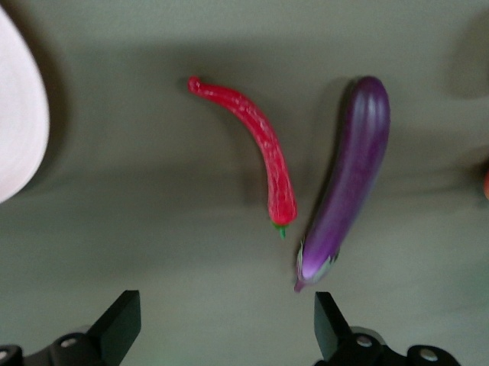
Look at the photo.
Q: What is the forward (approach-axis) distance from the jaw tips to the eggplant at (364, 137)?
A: 9.5 cm.
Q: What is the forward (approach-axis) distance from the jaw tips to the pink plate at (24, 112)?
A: 5.4 cm.
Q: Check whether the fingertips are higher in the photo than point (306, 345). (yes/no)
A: Yes.
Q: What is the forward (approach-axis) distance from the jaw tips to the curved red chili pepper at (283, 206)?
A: 12.0 cm.
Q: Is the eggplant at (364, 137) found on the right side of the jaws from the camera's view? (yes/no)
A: Yes.
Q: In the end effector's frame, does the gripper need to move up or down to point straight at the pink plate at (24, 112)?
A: Up.
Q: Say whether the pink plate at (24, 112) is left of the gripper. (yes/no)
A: Yes.
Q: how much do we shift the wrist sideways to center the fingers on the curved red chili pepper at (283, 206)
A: 4.4 cm to the right.
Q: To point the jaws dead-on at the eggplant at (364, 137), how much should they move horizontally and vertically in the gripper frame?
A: 10.9 cm to the right / 9.6 cm up.
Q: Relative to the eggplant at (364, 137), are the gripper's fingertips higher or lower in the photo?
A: Lower.
